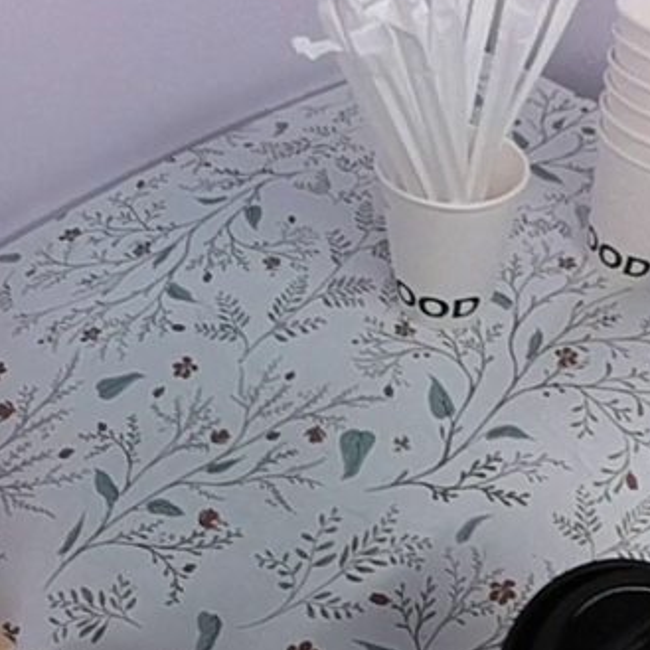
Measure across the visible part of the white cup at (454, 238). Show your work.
Physical size ≈ 7.1 cm
Opposite edges: (391, 250), (510, 228)
Size in pixels = √((510 − 391)² + (250 − 228)²) = 121 px
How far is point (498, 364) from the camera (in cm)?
40.6
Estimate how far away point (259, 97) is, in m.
0.628
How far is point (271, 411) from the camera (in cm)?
39.9
